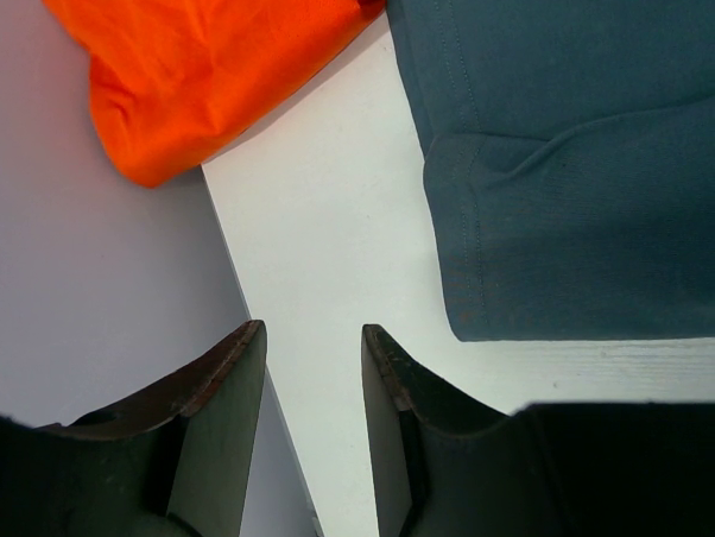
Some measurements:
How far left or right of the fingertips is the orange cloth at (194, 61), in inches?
Left by 3.2 inches.
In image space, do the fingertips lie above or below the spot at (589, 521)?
Above.
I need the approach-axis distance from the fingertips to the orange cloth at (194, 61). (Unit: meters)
0.203 meters.
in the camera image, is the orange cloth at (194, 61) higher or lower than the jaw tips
Higher.
